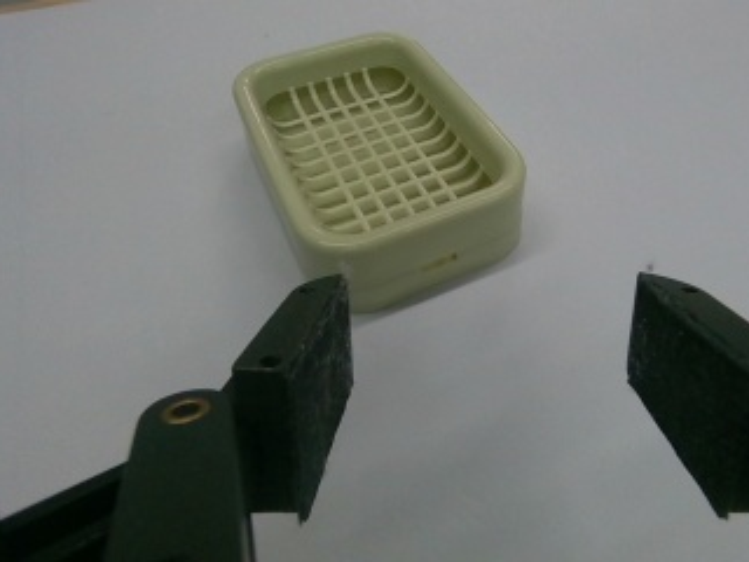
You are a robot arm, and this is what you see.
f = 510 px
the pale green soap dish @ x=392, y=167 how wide 8.6 centimetres
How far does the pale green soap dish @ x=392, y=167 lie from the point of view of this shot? 21.1 centimetres
